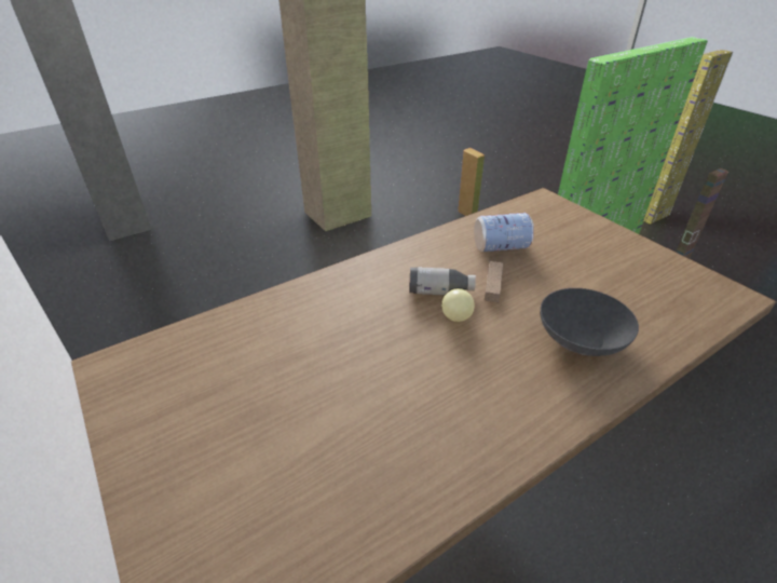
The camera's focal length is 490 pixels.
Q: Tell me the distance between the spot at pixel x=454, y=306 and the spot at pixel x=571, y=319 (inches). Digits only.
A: 8.4
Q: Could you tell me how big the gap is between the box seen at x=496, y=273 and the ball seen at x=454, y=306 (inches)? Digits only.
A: 1.8
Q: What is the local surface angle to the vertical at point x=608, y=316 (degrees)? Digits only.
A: 46
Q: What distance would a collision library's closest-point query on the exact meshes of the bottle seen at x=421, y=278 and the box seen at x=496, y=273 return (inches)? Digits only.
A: 0.8
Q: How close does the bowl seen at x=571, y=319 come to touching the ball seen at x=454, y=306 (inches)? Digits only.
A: 4.4
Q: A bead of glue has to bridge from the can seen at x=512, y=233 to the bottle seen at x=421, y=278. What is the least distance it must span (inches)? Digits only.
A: 4.4
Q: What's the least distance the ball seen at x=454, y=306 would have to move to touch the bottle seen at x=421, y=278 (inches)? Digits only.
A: 0.8
